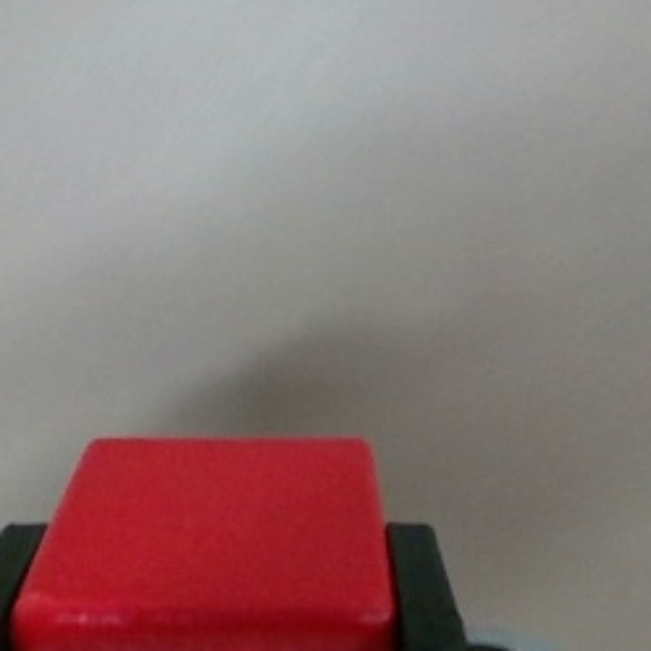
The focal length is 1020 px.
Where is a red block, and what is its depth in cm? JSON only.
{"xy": [203, 615], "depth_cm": 12.3}
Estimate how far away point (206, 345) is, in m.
0.30
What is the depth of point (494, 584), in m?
0.30
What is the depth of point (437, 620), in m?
0.13
